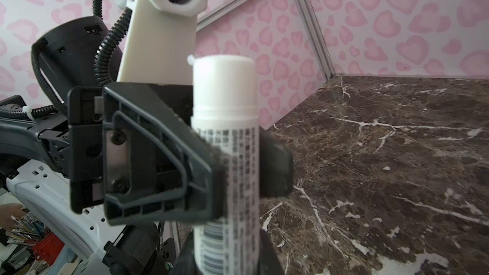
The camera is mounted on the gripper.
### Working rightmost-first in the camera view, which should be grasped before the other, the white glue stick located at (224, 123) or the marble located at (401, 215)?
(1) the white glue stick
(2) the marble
(2)

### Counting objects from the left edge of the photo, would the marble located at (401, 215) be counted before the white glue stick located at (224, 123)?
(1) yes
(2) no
(2)

